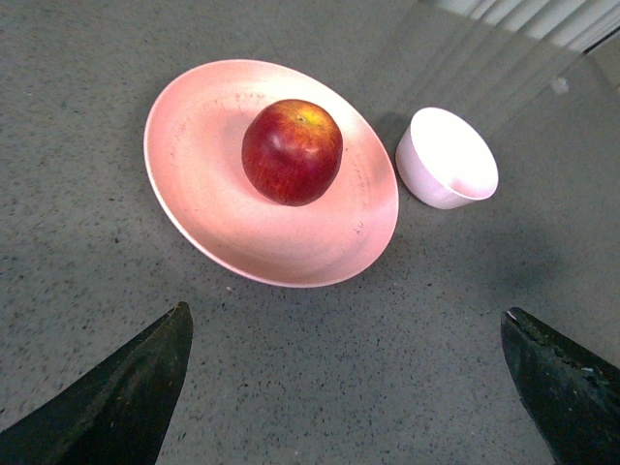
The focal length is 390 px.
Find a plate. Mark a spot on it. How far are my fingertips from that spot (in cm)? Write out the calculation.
Where the fingertips would meet: pixel (343, 319), depth ≈ 10.2 cm
Plate: pixel (315, 244), depth ≈ 32.2 cm
Ahead = object depth - fingertip depth = 32.2 - 10.2 = 22.0 cm
Right of the fingertips ≈ -0.4 cm
Down from the fingertips ≈ -1.6 cm
Total distance = √(ahead² + right² + down²) = √(22.0² + (-0.4)² + (-1.6)²) = 22.1 cm
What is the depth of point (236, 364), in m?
0.254
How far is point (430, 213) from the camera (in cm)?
40.7
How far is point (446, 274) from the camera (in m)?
0.376
